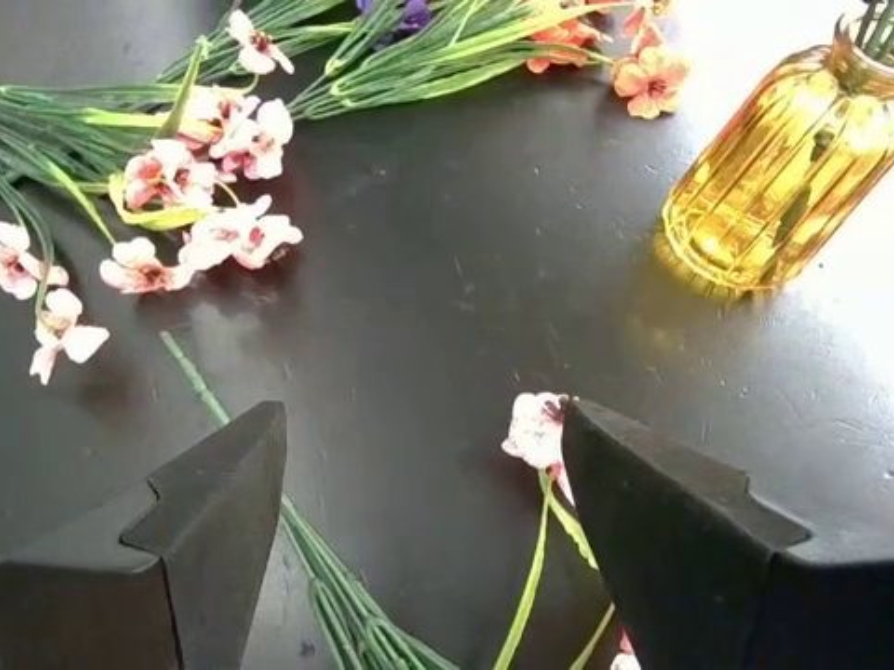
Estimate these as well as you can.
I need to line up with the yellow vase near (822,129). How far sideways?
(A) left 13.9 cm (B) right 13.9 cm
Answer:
(B)
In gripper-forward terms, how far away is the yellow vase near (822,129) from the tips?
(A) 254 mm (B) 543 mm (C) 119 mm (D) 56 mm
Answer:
(C)
